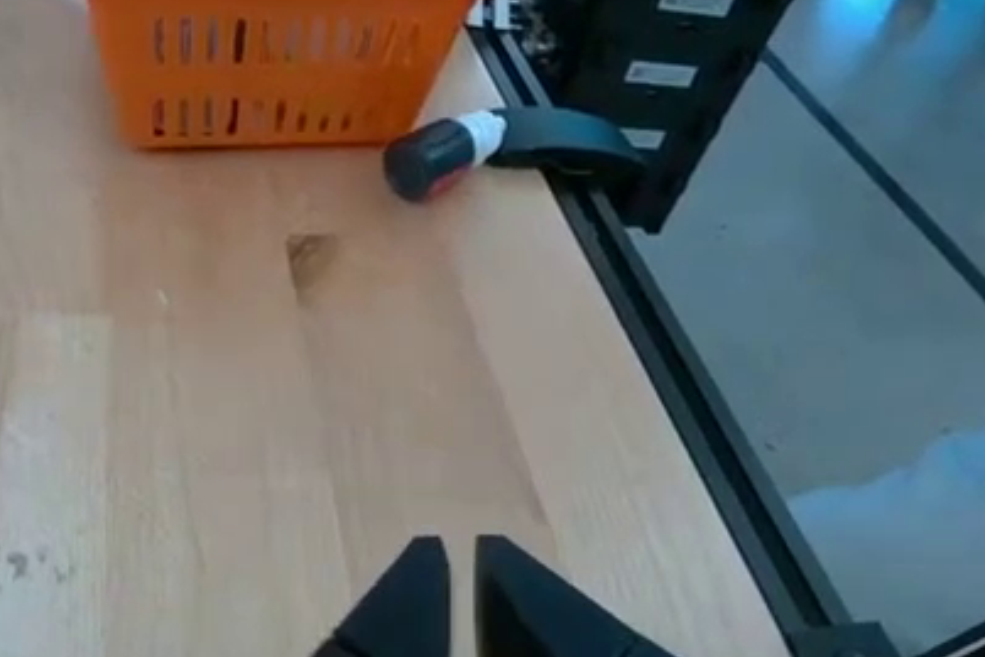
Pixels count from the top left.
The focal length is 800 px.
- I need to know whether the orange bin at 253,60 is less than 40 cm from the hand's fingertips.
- Yes
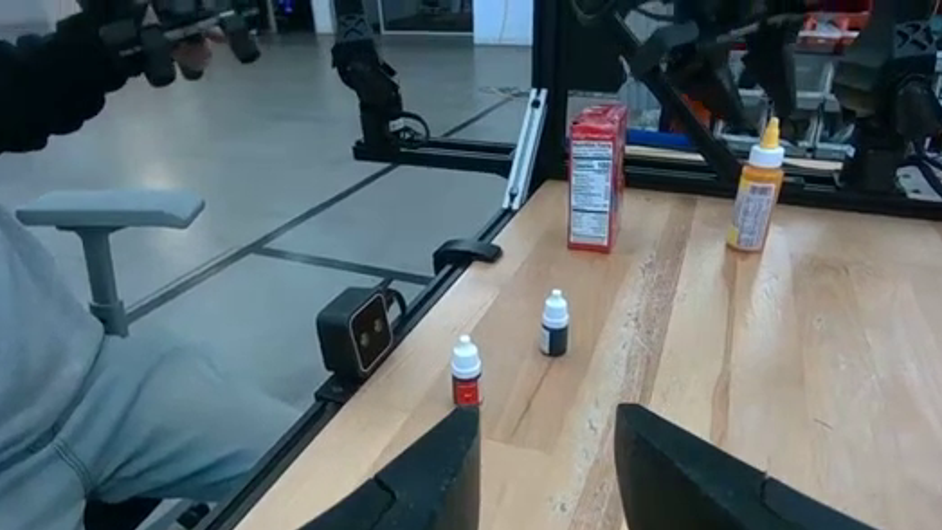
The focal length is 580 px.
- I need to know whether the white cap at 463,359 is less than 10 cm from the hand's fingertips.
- No
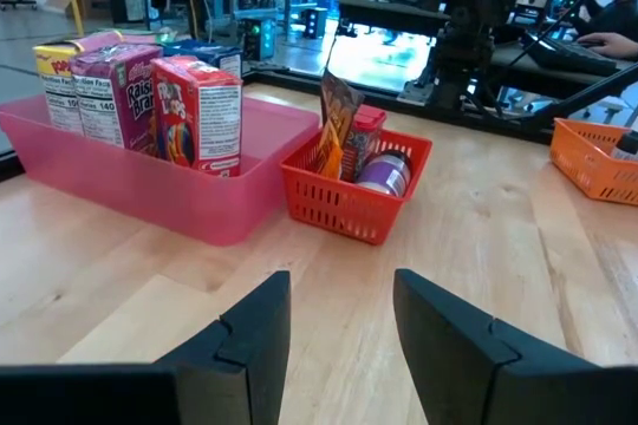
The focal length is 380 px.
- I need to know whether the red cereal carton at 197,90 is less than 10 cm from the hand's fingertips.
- No
